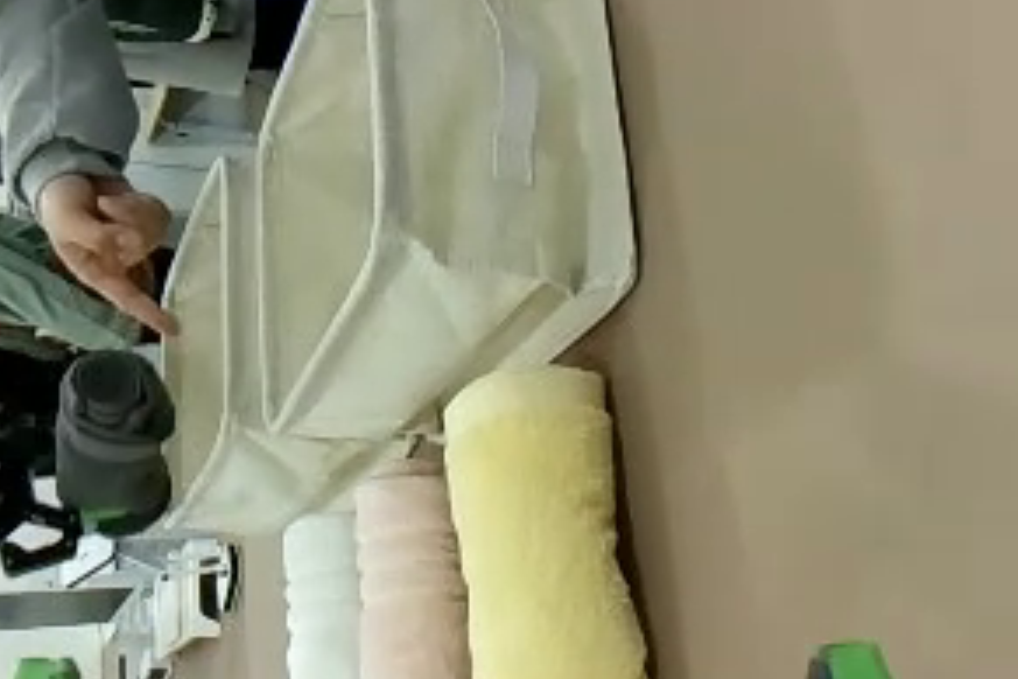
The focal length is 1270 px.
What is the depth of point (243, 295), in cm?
83.3
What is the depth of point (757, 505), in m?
0.495
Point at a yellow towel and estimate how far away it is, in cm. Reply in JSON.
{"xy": [557, 610], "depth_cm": 54.3}
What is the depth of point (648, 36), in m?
0.602
